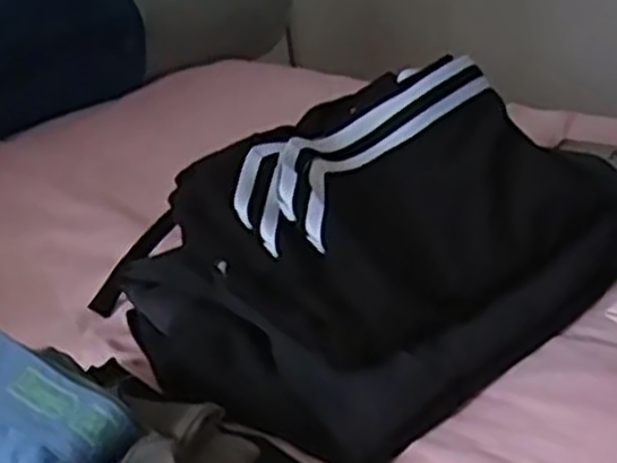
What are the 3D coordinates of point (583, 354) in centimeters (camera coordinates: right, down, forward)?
(16.9, 7.6, 50.9)

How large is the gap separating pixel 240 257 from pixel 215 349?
0.237ft

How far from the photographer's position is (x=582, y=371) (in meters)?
0.490

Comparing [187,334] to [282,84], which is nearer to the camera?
[187,334]

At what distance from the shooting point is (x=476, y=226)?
0.548m

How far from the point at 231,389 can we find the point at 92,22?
752 mm

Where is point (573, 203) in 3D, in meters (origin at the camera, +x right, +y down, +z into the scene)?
(0.179, -0.019, 0.565)

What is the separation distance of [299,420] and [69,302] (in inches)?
10.67

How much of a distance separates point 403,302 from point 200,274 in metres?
0.154

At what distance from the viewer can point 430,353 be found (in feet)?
1.604

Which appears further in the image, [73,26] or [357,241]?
[73,26]

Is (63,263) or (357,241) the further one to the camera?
(63,263)

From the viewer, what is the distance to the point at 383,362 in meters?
0.472

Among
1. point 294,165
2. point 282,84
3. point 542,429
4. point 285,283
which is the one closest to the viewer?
point 542,429

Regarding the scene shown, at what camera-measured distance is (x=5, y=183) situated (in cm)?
90.9

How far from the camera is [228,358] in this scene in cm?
49.3

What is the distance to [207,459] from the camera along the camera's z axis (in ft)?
1.318

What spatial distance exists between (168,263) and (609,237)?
30.4 centimetres

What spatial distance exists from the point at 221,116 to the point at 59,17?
0.830 feet

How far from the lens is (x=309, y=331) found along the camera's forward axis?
482 mm

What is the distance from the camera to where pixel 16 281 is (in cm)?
73.0

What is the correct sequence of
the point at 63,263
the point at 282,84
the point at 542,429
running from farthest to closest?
the point at 282,84
the point at 63,263
the point at 542,429

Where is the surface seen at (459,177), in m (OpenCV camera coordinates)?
(0.101, -0.036, 0.566)
